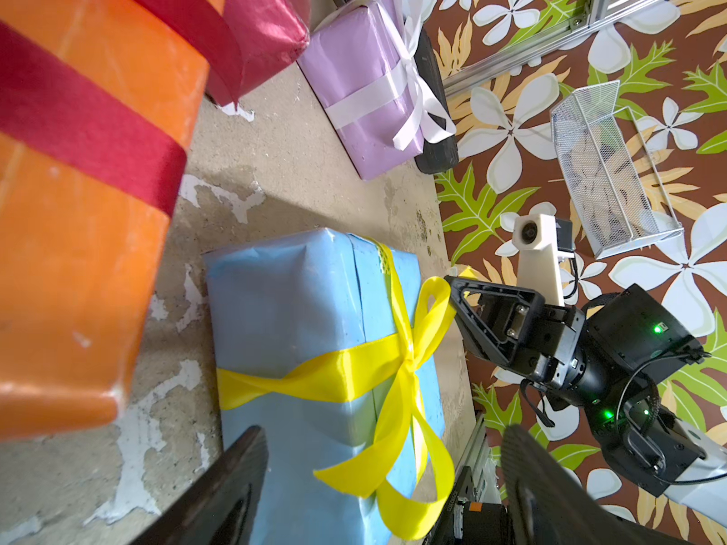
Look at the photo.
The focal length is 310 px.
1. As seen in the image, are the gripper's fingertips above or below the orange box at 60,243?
below
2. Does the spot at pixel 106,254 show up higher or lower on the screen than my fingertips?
higher
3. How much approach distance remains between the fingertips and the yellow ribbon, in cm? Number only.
3.2
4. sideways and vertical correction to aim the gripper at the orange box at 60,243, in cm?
left: 6.1, up: 6.7
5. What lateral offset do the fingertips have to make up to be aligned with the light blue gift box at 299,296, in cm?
left: 3.9
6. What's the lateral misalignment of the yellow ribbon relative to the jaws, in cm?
left: 1.9
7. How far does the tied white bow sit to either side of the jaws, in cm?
right: 1.3
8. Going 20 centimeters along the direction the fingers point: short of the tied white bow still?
yes
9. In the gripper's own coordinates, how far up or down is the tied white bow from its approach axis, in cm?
up: 11.0
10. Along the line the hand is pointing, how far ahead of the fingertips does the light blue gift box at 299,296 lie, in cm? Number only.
5.0
